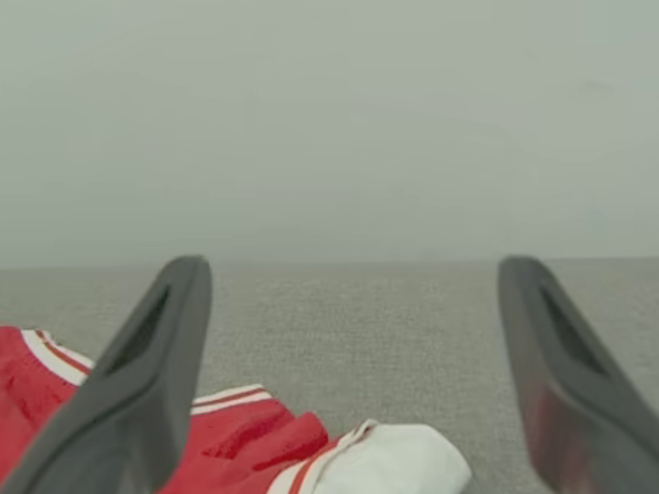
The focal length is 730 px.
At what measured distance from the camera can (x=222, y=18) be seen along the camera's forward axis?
0.613m

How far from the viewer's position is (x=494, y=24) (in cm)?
59.2

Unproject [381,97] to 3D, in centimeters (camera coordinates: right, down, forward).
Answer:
(4.6, -13.2, 62.8)

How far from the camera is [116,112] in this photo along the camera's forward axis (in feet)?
2.162

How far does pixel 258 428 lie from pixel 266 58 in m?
0.398

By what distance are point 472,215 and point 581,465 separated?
0.599 meters

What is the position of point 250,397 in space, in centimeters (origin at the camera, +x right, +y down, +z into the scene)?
(-3.6, 6.9, 33.3)

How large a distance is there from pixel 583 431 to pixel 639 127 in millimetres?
600

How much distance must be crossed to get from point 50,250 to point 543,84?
0.501 metres

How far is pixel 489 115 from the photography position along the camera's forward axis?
624mm

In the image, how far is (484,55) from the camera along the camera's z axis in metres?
0.603

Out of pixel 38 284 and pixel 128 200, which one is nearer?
pixel 38 284

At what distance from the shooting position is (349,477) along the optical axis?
0.240 metres

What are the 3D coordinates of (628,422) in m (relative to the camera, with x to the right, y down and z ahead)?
(0.033, 0.019, 0.077)

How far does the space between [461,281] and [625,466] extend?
0.389 metres

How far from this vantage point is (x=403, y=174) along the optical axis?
65.6 centimetres

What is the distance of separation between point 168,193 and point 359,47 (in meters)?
0.228

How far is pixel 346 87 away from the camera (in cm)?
62.7

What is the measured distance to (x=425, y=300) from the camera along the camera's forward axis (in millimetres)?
434
